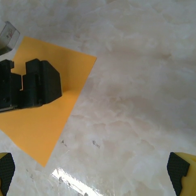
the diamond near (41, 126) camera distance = 0.272 meters.
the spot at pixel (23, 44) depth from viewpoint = 0.341 meters.
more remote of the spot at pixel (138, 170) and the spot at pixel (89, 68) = The spot at pixel (89, 68).
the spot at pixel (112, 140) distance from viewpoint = 0.221 meters.
